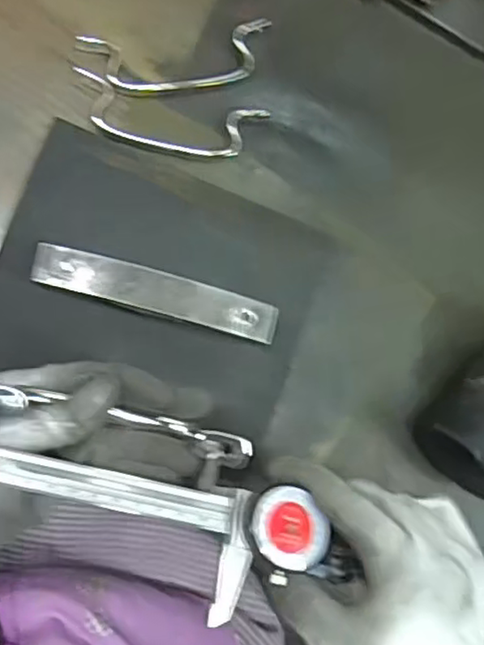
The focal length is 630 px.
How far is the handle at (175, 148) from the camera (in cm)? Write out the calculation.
Edge pixels: (72, 70), (270, 116)
True size ≈ 13.3 cm
Apparent size = √((270 − 72)² + (116 − 70)²) = 203 px
Depth = focal length × true size ÷ apparent size = 630 × 13.3 ÷ 203 = 41.3 cm
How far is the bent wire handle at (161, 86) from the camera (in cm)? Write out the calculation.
Edge pixels: (75, 45), (271, 26)
True size ≈ 13.2 cm
Apparent size = √((271 − 75)² + (45 − 26)²) = 197 px
Depth = focal length × true size ÷ apparent size = 630 × 13.2 ÷ 197 = 42.2 cm
